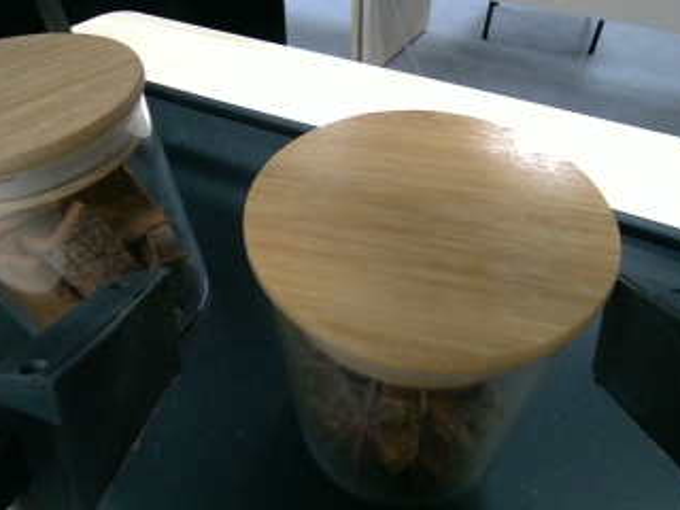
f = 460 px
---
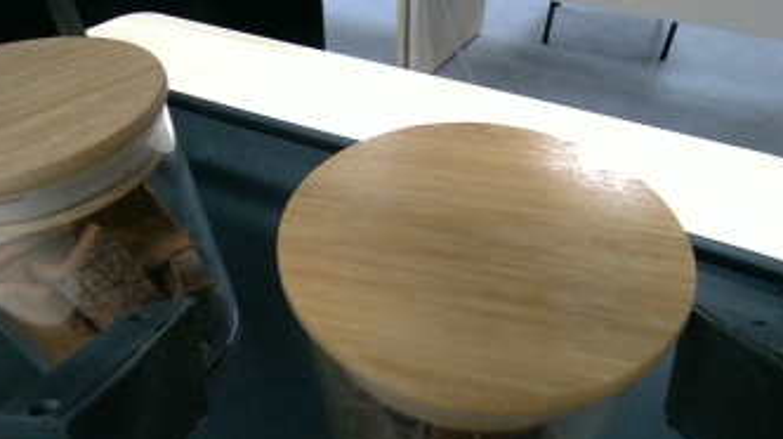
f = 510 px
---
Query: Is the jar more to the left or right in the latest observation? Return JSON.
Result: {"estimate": "left"}
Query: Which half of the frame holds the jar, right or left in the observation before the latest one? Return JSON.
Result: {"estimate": "left"}
